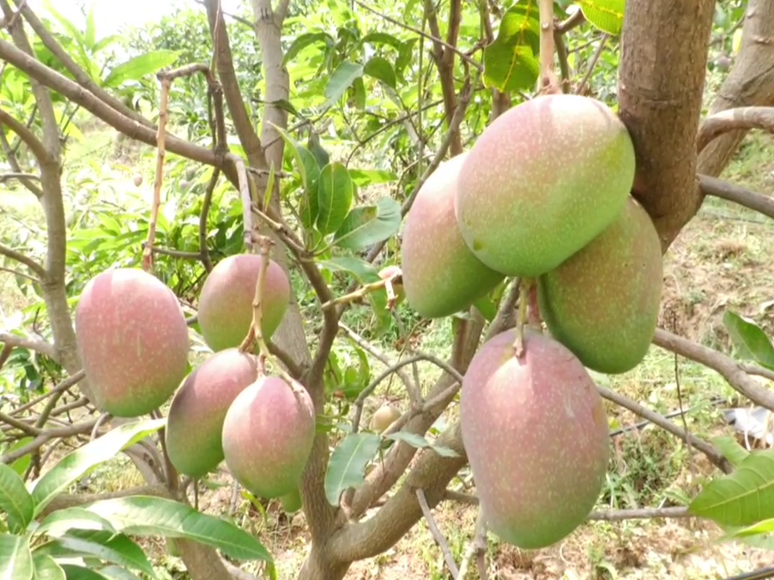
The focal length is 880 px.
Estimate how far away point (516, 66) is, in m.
0.679
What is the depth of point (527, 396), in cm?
48.7
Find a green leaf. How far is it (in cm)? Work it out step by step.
Pixel: (178, 524)
Edges: (71, 509), (271, 555)
Size in the image = sqrt((271 - 71)^2 + (555 - 509)^2) = 205 px
Actual size ≈ 13.3 cm
Distance = focal length * actual size / size in the image = 880 * 13.3 / 205 = 57.1 cm
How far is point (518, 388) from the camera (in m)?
0.491
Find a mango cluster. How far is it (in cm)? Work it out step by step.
Pixel: (578, 286)
Edges: (539, 546), (542, 98)
Size in the image = sqrt((542 - 539)^2 + (546 - 98)^2) = 448 px
Actual size ≈ 25.1 cm
Distance = focal length * actual size / size in the image = 880 * 25.1 / 448 = 49.3 cm
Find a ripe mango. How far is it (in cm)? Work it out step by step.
Pixel: (532, 438)
Edges: (515, 331), (546, 546)
Size in the image = sqrt((546 - 515)^2 + (546 - 331)^2) = 217 px
Actual size ≈ 12.1 cm
Distance = focal length * actual size / size in the image = 880 * 12.1 / 217 = 49.1 cm
